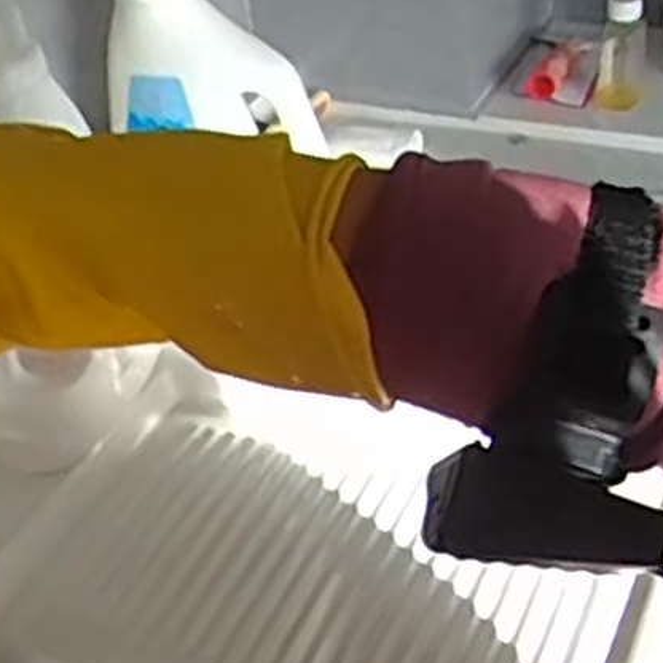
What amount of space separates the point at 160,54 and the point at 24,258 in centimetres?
58.0

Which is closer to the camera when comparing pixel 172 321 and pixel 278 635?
pixel 172 321

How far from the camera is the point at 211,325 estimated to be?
0.341 meters

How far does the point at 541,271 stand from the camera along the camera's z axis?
12.79 inches

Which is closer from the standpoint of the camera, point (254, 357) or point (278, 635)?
point (254, 357)

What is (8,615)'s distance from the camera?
2.395 feet

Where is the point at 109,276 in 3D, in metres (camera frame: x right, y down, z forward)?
(-0.065, -0.016, 0.338)

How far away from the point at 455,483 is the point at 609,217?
0.088 m

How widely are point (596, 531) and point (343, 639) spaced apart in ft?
1.511

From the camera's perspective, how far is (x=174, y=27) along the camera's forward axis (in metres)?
0.867

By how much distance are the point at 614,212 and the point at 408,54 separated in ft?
3.841

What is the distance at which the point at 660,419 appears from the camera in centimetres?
32.1

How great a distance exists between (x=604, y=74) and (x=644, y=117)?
0.200 ft

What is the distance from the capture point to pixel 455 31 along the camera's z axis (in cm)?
138.8

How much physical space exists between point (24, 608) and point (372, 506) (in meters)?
0.231

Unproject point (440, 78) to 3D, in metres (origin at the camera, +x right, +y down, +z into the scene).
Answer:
(0.141, -0.327, 1.482)

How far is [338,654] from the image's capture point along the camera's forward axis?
76.5 cm

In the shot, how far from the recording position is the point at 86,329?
36.4cm

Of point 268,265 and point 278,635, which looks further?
point 278,635

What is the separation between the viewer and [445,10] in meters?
1.346

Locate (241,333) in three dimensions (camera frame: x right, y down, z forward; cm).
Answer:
(-2.7, 0.1, 34.1)
